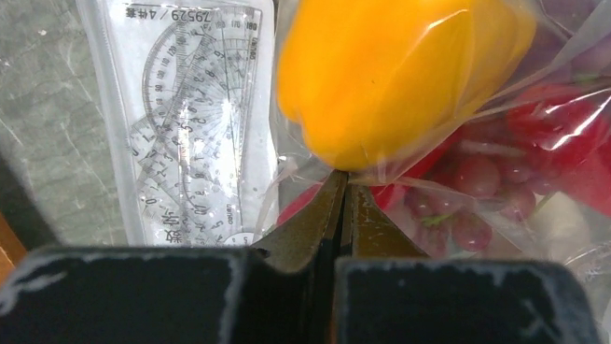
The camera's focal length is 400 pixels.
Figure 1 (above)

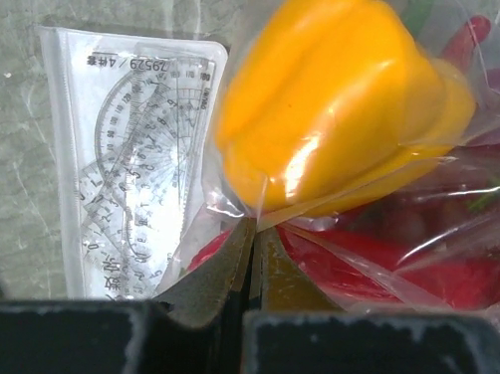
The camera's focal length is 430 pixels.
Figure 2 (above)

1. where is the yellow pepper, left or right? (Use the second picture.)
right
